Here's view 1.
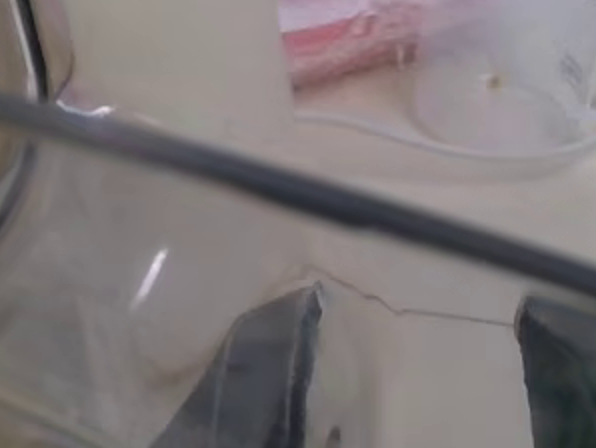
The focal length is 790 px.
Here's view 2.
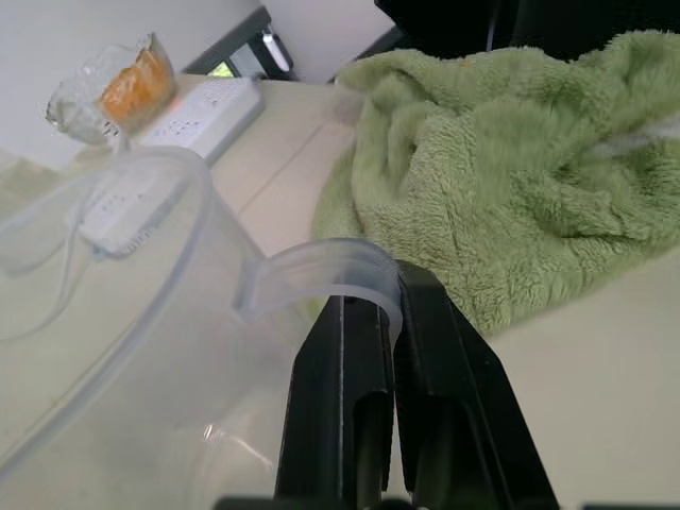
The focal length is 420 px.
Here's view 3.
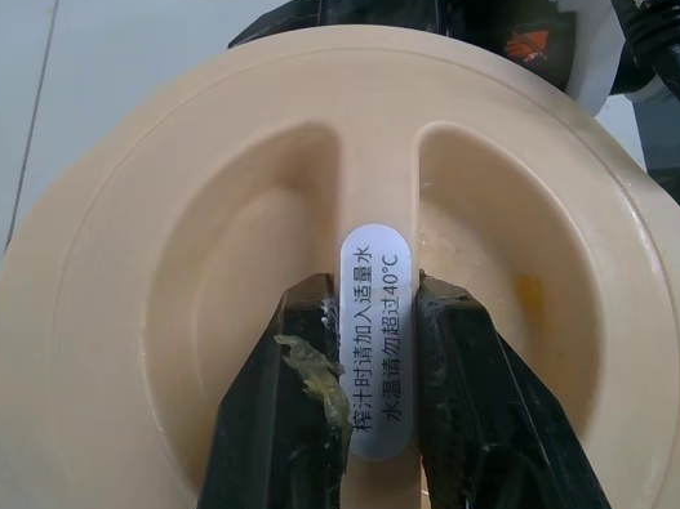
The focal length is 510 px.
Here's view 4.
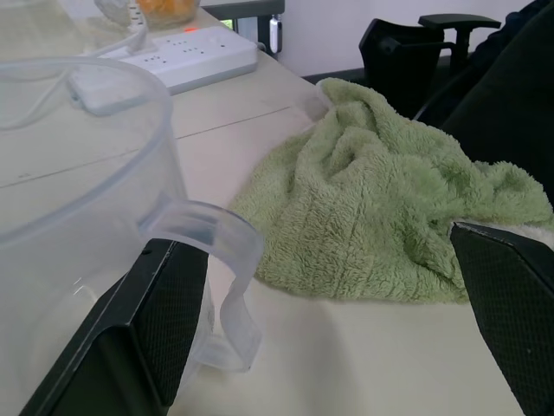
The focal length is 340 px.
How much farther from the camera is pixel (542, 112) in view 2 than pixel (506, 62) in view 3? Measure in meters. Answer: 0.04 m
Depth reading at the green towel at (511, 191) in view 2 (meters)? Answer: 0.15 m
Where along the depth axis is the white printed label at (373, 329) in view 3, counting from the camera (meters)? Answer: 0.09 m
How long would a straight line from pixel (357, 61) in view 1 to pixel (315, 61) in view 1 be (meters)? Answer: 0.02 m
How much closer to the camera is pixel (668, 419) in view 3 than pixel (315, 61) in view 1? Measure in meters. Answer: 0.26 m
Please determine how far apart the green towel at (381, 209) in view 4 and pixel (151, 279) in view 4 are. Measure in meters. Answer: 0.14 m
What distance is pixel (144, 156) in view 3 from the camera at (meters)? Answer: 0.10 m
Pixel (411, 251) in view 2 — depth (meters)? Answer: 0.15 m
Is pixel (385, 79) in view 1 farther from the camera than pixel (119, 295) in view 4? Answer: yep
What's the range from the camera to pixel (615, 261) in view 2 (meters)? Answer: 0.14 m
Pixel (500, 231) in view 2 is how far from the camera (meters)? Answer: 0.15 m
